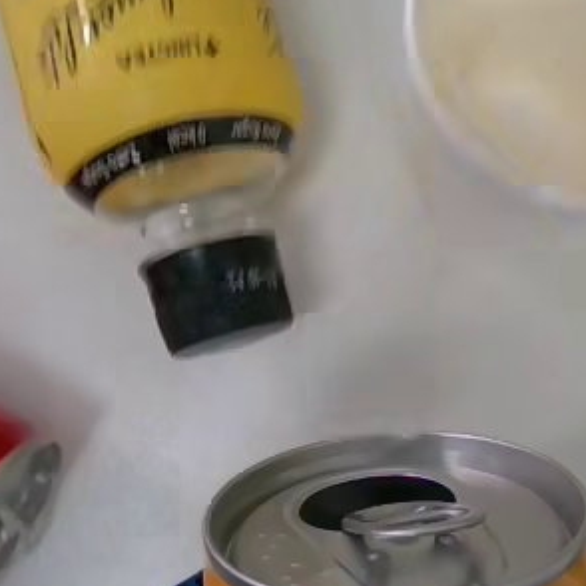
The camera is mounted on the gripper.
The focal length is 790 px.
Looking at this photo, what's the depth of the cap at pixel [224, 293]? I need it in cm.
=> 17.5
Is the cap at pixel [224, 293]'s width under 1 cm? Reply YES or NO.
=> NO
